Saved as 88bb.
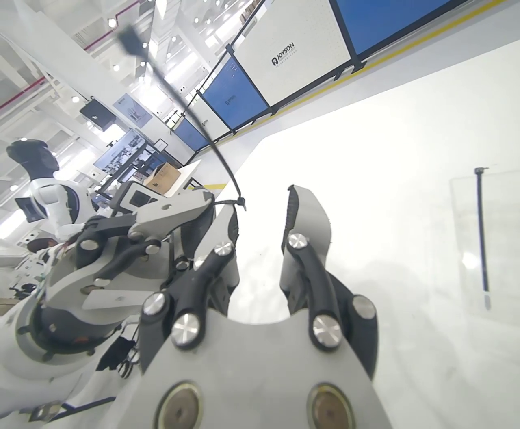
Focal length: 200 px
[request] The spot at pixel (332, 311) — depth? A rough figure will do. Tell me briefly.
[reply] The spot at pixel (332, 311) sits 62 mm from the camera.
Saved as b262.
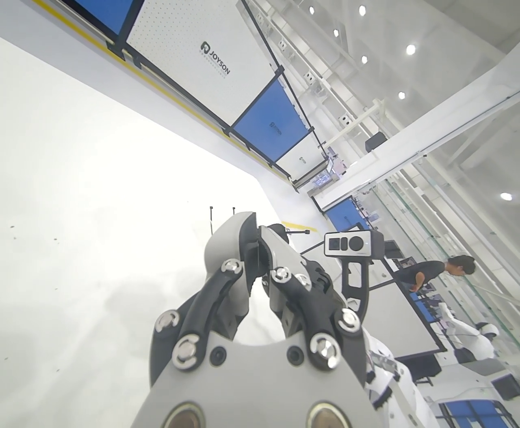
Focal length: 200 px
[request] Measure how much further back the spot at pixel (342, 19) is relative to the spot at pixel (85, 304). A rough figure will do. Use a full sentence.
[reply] Taking the spot at pixel (85, 304) as the reference, the spot at pixel (342, 19) is farther away by 3203 mm.
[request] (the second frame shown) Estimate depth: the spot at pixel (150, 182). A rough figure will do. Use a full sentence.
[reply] From the lens, the spot at pixel (150, 182) is about 309 mm away.
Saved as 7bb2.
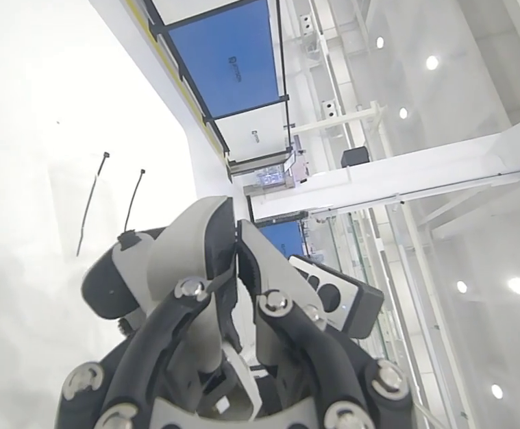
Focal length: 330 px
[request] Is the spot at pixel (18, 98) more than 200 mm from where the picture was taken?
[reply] Yes
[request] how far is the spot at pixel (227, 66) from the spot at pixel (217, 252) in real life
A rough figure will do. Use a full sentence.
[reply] A straight line from the spot at pixel (217, 252) to the spot at pixel (227, 66) would be 2746 mm long.
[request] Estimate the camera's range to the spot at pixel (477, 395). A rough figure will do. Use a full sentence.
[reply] From the viewpoint of this photo, the spot at pixel (477, 395) is 4006 mm away.
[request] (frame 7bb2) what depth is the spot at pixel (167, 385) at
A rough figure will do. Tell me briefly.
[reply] The spot at pixel (167, 385) sits 73 mm from the camera.
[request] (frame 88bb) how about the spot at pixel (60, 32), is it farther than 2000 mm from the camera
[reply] Yes
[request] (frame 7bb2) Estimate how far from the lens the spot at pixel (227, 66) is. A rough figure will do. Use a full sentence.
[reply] The distance from the camera to the spot at pixel (227, 66) is 2550 mm.
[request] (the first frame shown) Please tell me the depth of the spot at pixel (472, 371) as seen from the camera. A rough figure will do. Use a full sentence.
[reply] The camera is separated from the spot at pixel (472, 371) by 113 mm.
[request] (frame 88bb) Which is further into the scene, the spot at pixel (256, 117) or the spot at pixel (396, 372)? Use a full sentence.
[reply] Between the spot at pixel (256, 117) and the spot at pixel (396, 372), the one lying at greater depth is the spot at pixel (256, 117).
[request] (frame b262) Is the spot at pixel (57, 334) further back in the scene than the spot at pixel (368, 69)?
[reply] No
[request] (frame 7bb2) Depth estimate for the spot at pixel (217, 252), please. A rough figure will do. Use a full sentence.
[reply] The spot at pixel (217, 252) is at a depth of 111 mm.
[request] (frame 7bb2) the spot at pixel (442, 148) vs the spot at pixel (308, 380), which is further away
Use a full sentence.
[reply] When the spot at pixel (442, 148) and the spot at pixel (308, 380) are compared by camera distance, the farther is the spot at pixel (442, 148).
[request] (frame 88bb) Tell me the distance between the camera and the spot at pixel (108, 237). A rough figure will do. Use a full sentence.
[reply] In camera coordinates, the spot at pixel (108, 237) has a depth of 118 mm.
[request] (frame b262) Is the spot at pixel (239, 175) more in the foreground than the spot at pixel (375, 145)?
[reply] Yes
